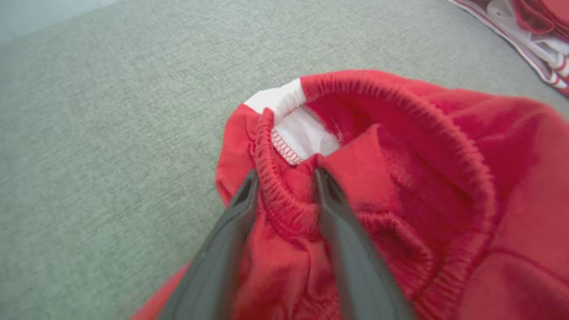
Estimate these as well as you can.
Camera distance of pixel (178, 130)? Around 10.6 cm.
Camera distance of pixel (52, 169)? Around 9.1 cm.
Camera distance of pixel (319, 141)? Around 11.6 cm.
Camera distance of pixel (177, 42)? Around 13.1 cm.
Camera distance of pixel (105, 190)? Around 9.0 cm.
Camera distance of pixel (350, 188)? Around 9.6 cm.
